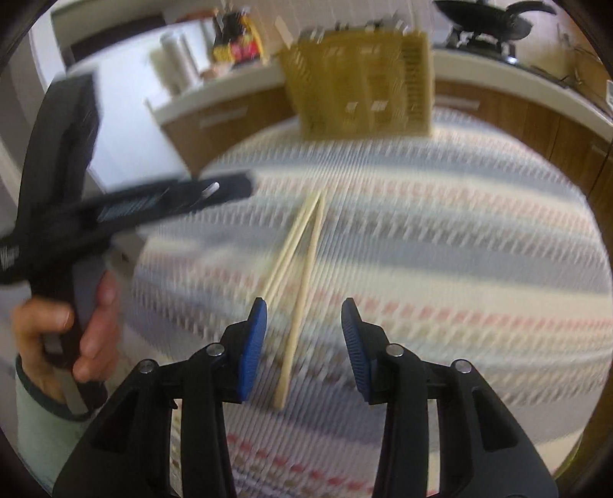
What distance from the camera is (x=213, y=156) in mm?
586

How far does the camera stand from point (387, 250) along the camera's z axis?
0.593 ft

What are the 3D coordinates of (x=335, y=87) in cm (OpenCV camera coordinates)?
(3.5, -19.1, 22.9)

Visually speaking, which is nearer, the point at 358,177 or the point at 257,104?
the point at 358,177

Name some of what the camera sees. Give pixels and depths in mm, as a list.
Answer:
- basket (360,84): 218 mm

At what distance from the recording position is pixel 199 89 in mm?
405

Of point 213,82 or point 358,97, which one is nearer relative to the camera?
point 358,97

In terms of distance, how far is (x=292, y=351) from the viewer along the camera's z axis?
151 mm

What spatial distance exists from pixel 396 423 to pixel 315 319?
0.118 metres

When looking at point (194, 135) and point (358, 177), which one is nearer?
point (358, 177)

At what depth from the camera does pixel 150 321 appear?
0.199 m

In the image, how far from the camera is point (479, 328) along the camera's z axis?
0.404 feet

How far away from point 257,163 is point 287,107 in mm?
204

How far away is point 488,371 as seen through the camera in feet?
0.342

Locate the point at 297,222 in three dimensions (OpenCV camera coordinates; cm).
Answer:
(-0.7, -2.5, 22.1)

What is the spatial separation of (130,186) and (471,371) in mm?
150

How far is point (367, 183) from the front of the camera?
23.2cm

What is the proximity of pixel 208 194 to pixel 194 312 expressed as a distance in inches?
4.77
